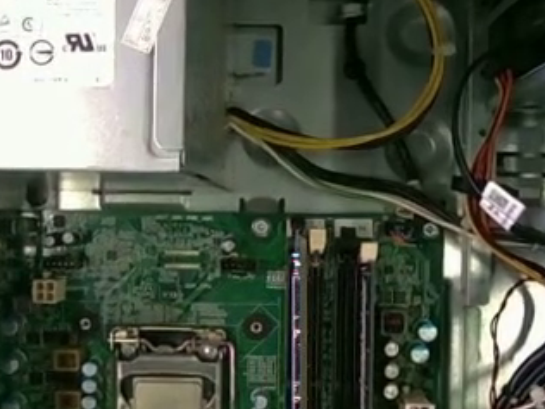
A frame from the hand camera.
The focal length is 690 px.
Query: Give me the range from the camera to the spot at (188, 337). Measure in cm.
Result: around 29.3 centimetres
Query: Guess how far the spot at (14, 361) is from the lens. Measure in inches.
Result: around 11.5 inches
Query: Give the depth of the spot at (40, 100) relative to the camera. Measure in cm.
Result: around 15.6 centimetres
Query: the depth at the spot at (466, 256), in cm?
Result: around 29.9 centimetres
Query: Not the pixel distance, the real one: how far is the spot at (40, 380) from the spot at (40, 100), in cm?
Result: around 17.8 centimetres
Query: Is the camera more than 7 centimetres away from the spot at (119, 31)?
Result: yes
